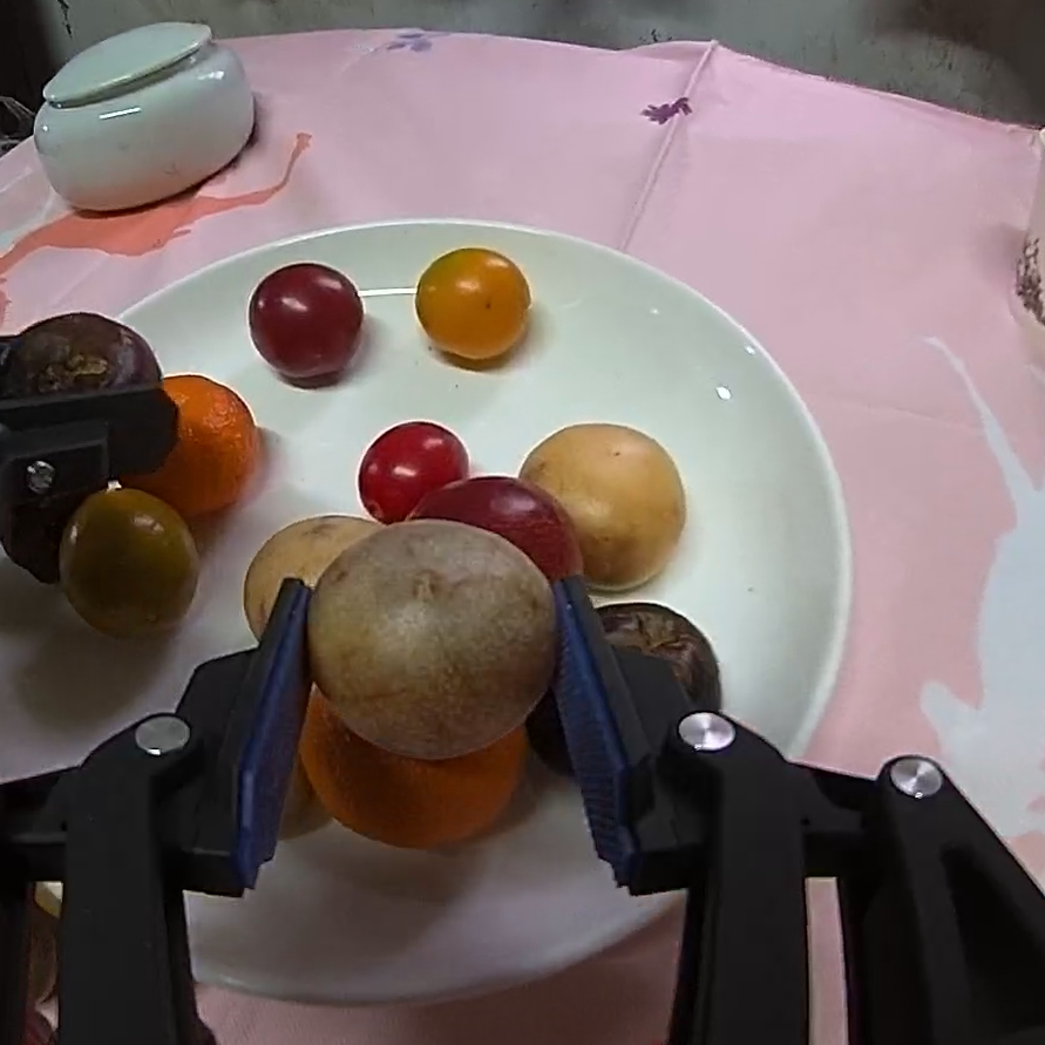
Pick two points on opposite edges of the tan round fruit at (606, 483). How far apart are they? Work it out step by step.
Physical size ≈ 4.3 cm
Opposite edges: (570, 427), (660, 569)
Size in pixels = √((660 − 570)² + (569 − 427)²) = 168 px
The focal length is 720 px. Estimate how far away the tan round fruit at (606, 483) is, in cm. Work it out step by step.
Distance from the camera = focal length × physical size / size in pixels = 720 × 4.3 / 168 = 18.4 cm
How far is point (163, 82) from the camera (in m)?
0.347
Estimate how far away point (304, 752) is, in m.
0.134
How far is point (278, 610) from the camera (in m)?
0.108
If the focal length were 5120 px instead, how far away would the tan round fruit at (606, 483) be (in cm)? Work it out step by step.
Distance from the camera = focal length × physical size / size in pixels = 5120 × 4.3 / 168 = 131.0 cm
